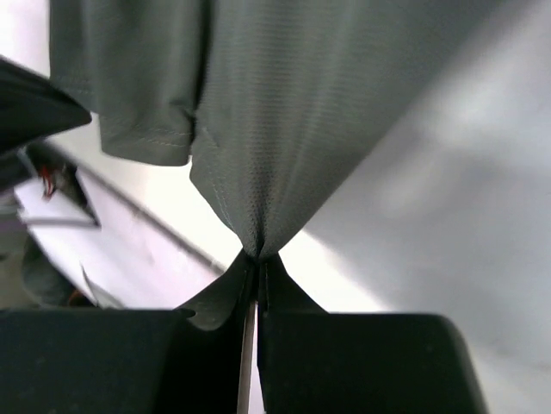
1. depth of the spot at pixel (26, 125) relative to the spot at pixel (537, 182), how much more
I need it in cm. Digits only.
7.2
2. depth of the spot at pixel (52, 212) relative to the spot at pixel (436, 213), how much more
I need it in cm. Digits only.
42.5
3. Report the point-to-point distance between the spot at pixel (441, 171) and the cloth at (284, 129). I need it in cm. Digits only.
6.2
4. Checking: how far is the cloth at (284, 129) from my camera right now? I need it in cm. Digits only.
13.2
